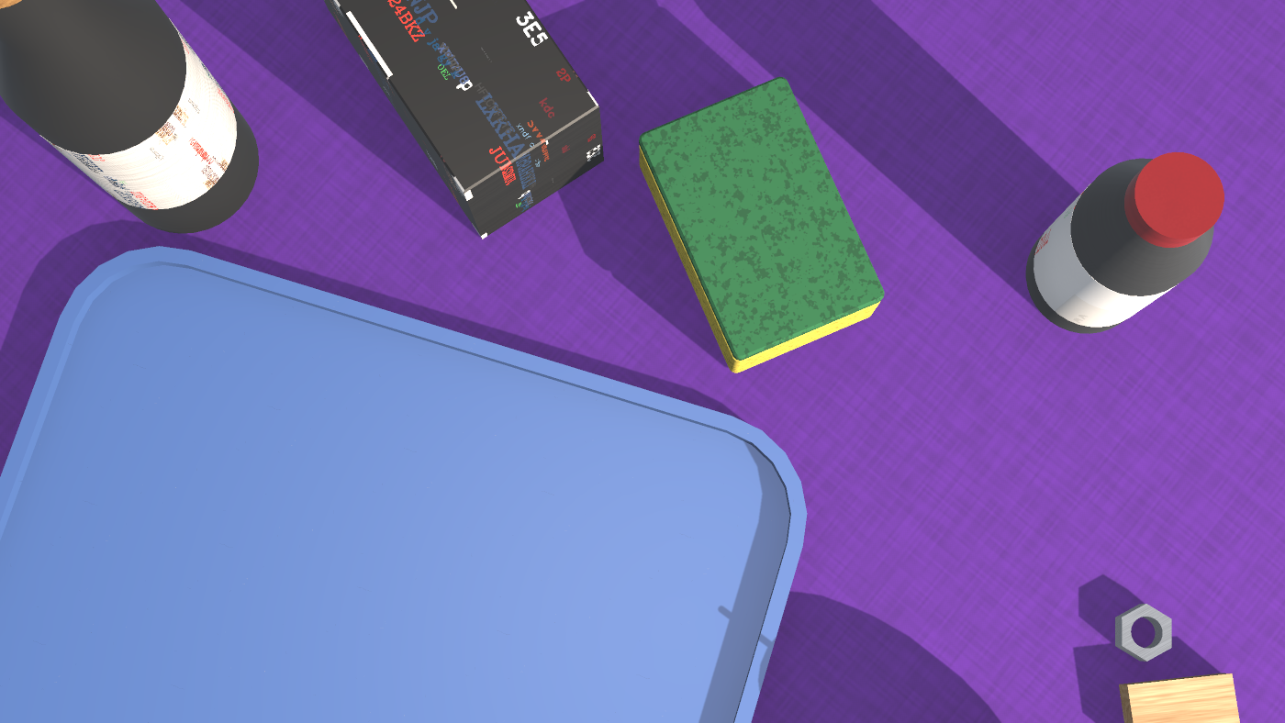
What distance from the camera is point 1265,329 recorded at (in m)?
0.706

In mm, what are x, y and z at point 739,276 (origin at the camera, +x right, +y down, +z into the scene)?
(37, -33, 671)

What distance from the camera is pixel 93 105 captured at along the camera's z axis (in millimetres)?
566

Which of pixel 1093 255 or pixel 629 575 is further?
pixel 629 575

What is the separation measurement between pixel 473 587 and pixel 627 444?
83mm

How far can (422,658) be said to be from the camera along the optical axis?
68.2cm

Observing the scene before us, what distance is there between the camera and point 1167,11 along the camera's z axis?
2.388ft

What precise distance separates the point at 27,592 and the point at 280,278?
0.519 ft

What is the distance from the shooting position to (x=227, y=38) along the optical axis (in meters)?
0.726

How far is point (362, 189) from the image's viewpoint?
2.349ft

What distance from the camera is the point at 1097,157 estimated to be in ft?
2.355

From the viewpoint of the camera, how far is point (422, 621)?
68.4 centimetres

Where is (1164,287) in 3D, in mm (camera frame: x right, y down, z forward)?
(185, -26, 618)

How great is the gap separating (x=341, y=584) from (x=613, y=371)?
0.137 metres

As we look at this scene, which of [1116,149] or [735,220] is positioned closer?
[735,220]

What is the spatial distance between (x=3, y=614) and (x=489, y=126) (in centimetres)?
27.3
